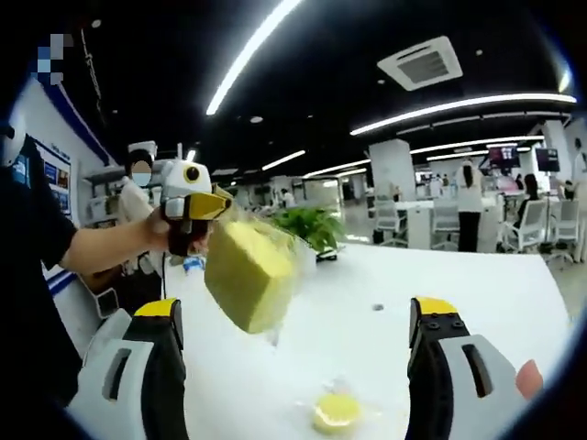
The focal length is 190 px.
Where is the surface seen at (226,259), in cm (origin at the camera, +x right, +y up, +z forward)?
(-5.7, -3.5, 14.8)

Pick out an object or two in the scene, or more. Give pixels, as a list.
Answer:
- tabletop [495, 298]

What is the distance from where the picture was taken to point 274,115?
11.191 ft

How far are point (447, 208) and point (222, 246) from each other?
3210mm

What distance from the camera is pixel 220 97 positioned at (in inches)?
82.54

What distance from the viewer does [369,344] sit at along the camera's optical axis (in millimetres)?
359

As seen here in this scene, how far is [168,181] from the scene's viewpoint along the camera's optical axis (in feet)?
0.778

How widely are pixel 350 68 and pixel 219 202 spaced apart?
2.959 meters

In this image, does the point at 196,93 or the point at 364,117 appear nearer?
the point at 196,93

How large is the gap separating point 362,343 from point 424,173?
6.210 metres

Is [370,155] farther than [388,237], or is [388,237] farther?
[370,155]

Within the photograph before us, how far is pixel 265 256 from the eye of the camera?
13.7cm

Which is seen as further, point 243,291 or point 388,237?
point 388,237

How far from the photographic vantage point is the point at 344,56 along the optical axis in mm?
1829

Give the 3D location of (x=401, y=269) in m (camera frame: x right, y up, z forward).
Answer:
(0.452, -0.224, 0.721)

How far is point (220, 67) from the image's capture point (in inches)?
71.34

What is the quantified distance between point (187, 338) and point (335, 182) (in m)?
5.631

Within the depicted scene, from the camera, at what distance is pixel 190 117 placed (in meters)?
2.791
